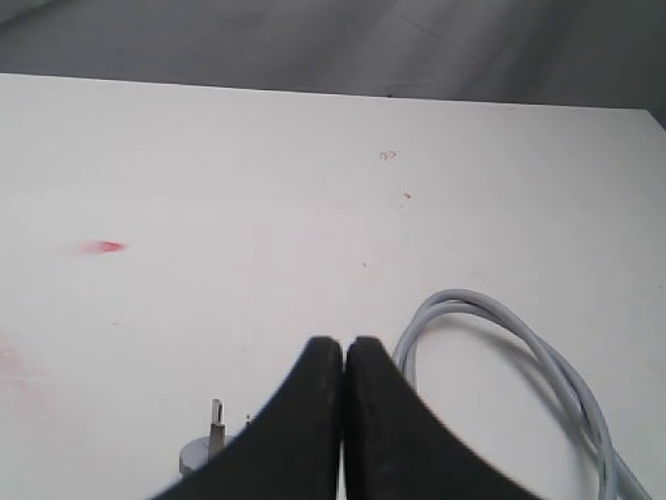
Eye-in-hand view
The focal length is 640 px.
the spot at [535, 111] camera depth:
65.6 cm
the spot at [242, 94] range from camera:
65.1 cm
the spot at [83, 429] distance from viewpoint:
31.9 cm
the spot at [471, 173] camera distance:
54.5 cm
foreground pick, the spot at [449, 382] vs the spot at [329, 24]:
the spot at [449, 382]
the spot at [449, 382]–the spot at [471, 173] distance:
24.1 cm
